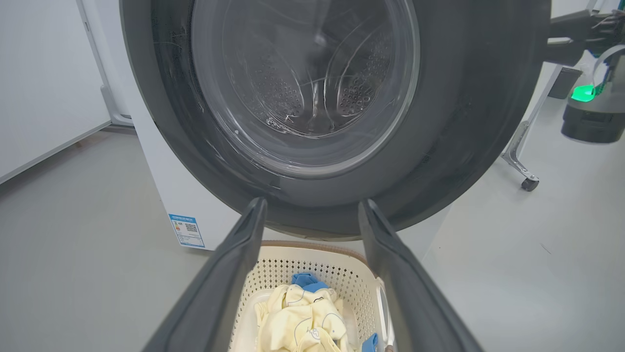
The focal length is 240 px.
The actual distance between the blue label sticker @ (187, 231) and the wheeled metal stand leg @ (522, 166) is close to 50.3 in.
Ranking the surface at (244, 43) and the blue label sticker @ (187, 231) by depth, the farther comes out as the blue label sticker @ (187, 231).
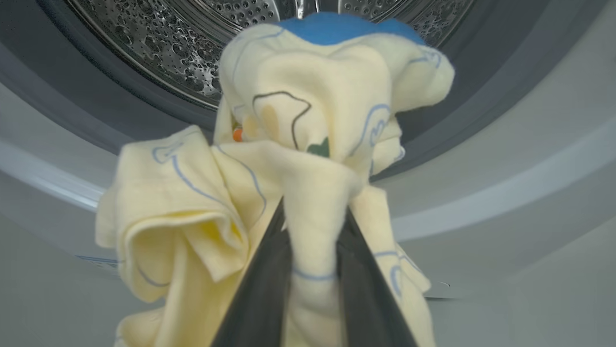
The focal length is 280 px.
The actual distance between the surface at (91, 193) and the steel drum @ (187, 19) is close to 11.3 in.
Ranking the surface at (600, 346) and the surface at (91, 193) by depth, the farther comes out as the surface at (600, 346).
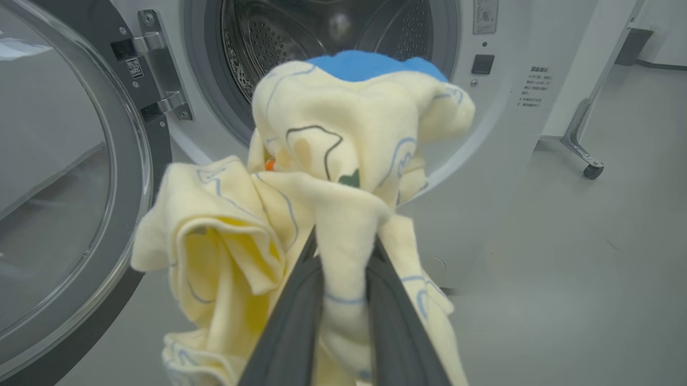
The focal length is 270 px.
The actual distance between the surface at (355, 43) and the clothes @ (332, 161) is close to 12.5 in.
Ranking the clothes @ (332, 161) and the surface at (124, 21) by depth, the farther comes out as the surface at (124, 21).
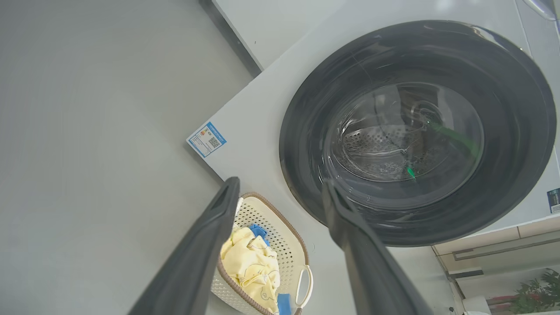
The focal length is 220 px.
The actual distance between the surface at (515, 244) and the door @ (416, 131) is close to 164.0 in.
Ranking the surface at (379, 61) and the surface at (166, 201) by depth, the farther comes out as the surface at (166, 201).
